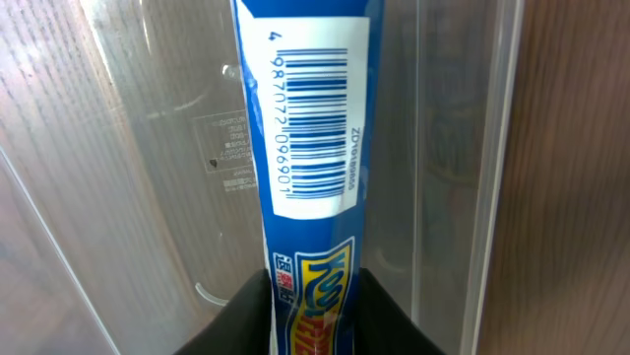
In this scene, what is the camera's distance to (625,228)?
0.231 m

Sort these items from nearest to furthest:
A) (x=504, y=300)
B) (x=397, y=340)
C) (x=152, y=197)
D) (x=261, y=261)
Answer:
(x=397, y=340)
(x=152, y=197)
(x=261, y=261)
(x=504, y=300)

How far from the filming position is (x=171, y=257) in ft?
0.614

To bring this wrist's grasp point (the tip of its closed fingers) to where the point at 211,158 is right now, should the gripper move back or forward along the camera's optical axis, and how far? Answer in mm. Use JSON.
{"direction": "forward", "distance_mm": 72}

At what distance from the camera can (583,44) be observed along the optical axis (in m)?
0.171

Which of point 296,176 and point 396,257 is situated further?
point 396,257

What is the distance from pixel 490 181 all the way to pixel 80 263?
9.82 inches

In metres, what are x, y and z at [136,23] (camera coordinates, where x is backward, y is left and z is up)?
(-0.138, 0.077, 0.066)

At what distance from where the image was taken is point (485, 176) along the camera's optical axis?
19.6cm

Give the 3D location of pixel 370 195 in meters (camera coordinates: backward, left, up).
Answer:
(-0.191, -0.035, -0.012)

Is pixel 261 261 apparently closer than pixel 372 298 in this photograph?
No

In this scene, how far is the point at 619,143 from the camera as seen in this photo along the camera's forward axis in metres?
0.200

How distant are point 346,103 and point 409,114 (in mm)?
123

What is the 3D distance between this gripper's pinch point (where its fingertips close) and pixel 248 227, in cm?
9.9

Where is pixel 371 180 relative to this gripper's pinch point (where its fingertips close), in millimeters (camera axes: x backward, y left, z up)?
(-92, -35, 32)

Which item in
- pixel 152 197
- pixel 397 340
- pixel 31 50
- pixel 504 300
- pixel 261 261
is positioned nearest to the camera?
pixel 397 340

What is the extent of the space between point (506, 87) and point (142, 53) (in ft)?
0.612

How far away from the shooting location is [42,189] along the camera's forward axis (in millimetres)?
161

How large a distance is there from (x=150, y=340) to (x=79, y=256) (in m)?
0.075

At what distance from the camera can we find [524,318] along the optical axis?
0.257m

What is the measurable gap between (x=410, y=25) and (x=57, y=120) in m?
0.175

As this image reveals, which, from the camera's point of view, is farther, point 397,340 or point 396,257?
point 396,257

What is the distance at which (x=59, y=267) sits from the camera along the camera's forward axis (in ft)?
0.590

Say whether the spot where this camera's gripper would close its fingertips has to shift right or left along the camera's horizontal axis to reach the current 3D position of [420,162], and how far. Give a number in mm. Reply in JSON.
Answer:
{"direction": "right", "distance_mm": 64}

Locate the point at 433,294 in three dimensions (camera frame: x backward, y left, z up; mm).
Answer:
(-232, -89, -86)

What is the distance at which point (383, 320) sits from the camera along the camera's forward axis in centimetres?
6.5
